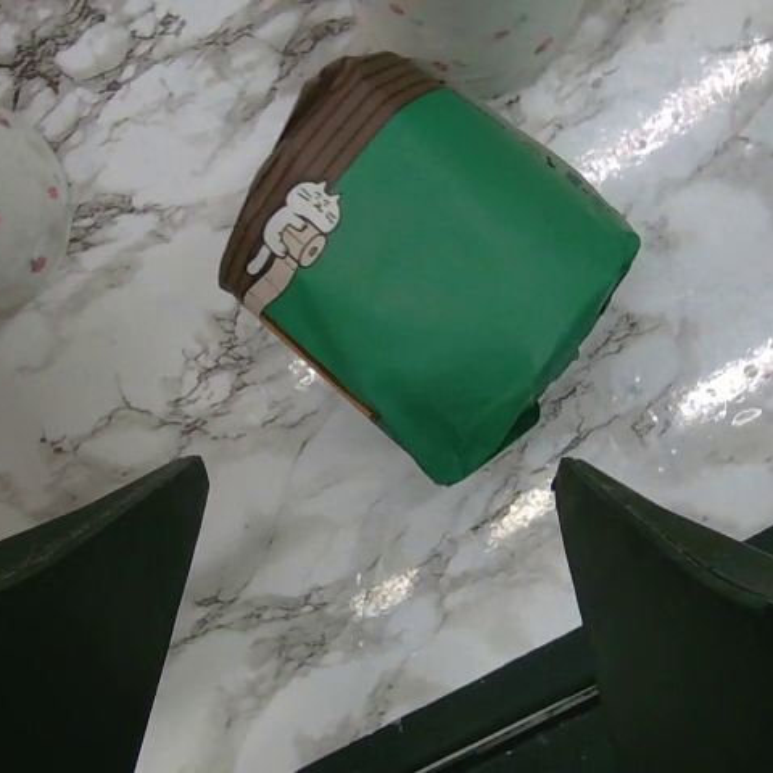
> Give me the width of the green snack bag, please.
~0.115m.
